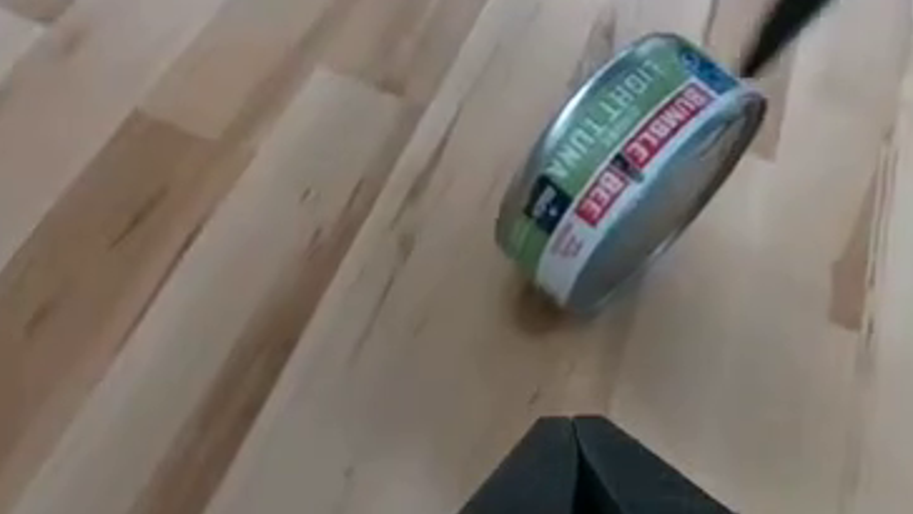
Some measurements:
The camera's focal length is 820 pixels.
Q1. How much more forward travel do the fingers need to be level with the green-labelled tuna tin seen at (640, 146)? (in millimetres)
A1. 113

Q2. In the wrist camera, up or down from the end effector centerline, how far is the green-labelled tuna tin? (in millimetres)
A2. up by 25

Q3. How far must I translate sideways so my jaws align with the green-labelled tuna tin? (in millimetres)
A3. right by 24

